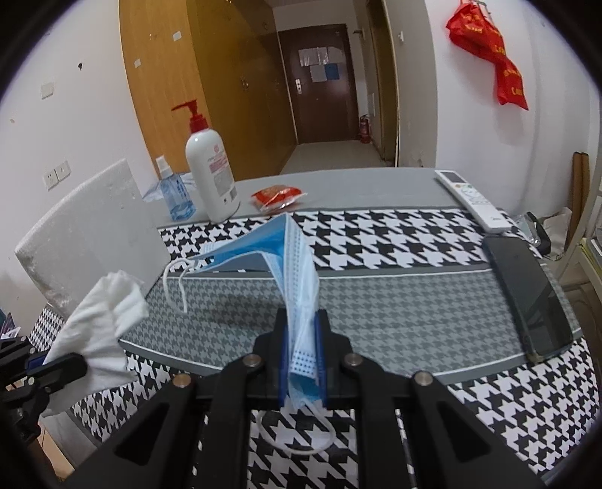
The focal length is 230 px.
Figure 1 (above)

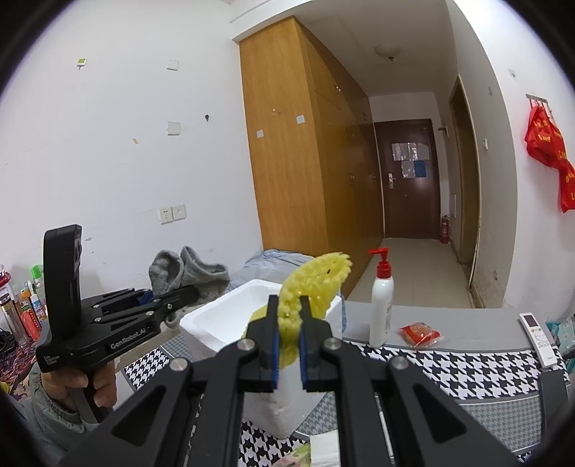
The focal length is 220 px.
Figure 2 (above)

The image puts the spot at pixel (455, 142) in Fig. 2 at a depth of 75.5 in.
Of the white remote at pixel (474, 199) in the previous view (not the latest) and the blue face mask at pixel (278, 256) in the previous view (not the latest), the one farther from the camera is the white remote.
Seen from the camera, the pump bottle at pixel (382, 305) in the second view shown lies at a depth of 14.2 in.
